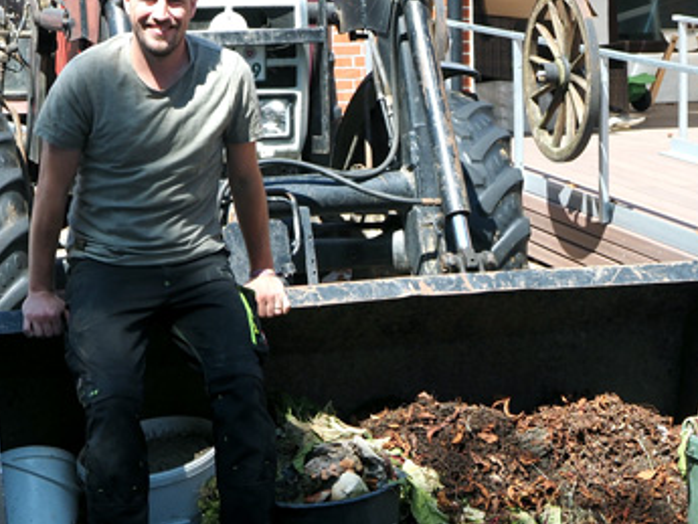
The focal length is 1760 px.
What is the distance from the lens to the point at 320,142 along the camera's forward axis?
6145 millimetres

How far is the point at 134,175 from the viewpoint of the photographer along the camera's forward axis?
4.34 m

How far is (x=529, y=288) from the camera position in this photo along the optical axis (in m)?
4.86

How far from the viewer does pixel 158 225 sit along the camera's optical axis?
4.37 meters

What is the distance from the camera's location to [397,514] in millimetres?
4507

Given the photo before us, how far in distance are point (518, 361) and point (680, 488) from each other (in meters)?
0.59

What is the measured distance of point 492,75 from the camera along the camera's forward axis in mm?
15051

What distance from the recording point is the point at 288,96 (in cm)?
599

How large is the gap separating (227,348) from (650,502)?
1.27m

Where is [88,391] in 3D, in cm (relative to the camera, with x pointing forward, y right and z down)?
(425, -63, 31)

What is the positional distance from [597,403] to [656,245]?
3387 mm

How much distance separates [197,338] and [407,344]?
0.81m

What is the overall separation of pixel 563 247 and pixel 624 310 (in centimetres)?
416

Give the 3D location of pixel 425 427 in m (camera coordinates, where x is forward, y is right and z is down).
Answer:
(4.88, 0.21, 0.46)

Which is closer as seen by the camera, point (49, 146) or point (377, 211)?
point (49, 146)

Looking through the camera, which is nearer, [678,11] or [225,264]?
[225,264]

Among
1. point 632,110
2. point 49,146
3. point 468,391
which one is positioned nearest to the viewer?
point 49,146

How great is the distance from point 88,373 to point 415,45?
1.93 metres

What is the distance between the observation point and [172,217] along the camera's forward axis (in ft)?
14.4

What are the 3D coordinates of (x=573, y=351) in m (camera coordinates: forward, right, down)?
(5.13, 0.66, 0.26)

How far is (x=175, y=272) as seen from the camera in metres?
4.39

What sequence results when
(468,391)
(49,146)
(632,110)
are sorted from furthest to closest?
(632,110)
(468,391)
(49,146)
